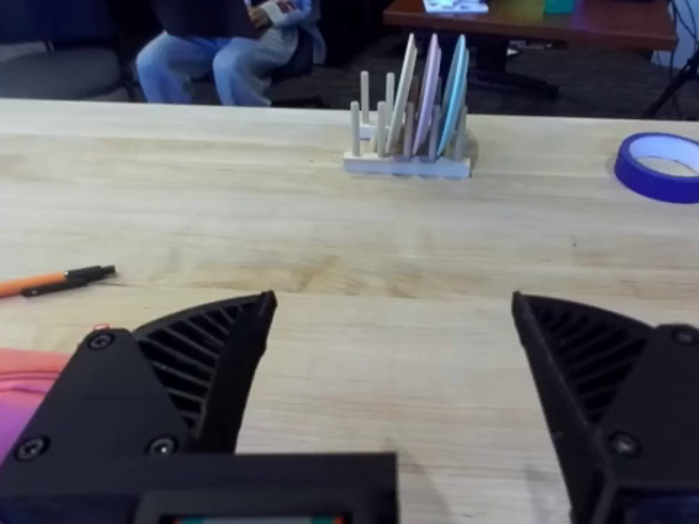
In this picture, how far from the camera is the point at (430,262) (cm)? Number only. 43
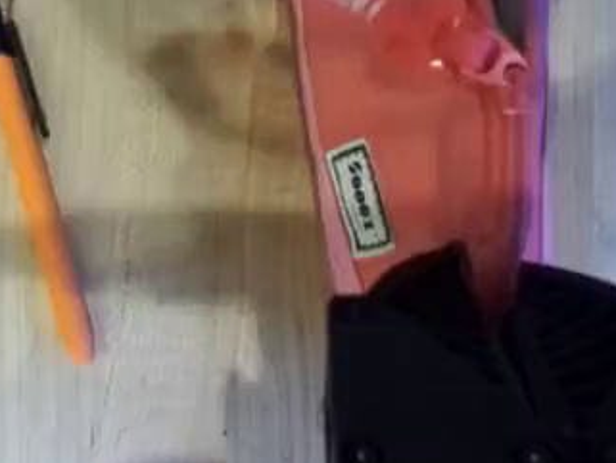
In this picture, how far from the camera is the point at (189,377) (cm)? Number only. 25
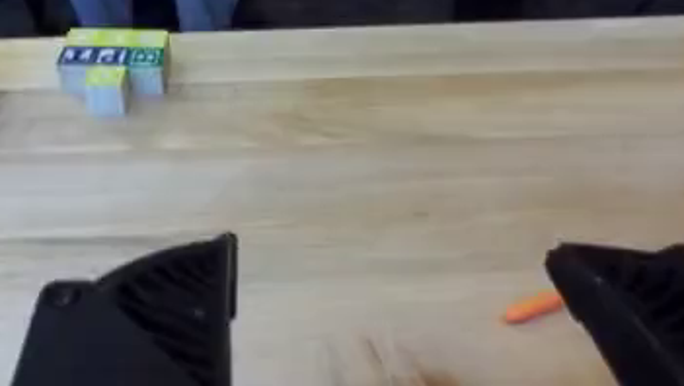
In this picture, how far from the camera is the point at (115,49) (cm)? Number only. 56
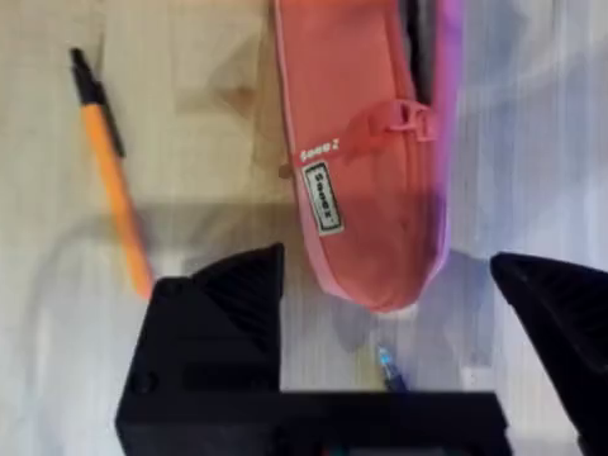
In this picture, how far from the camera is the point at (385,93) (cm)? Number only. 19
